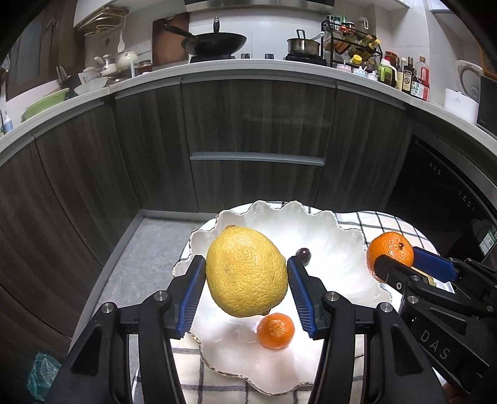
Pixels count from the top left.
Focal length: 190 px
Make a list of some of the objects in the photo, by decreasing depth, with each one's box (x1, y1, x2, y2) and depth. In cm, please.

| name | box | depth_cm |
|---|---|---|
| dark red grape | [295, 248, 311, 266] | 28.8 |
| white scalloped bowl | [173, 201, 391, 395] | 18.9 |

